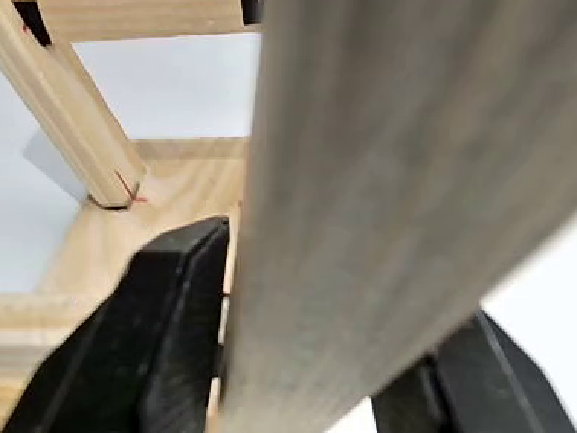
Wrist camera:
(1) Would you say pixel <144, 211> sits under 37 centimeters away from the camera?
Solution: Yep.
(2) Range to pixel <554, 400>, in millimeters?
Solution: Roughly 59 millimeters.
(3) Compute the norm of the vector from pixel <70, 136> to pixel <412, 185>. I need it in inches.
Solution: Roughly 9.5 inches.
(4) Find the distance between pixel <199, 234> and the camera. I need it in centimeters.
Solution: Roughly 8.3 centimeters.
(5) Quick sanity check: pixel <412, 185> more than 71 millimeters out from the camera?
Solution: Nope.
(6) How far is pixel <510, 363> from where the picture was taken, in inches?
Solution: Roughly 2.5 inches.
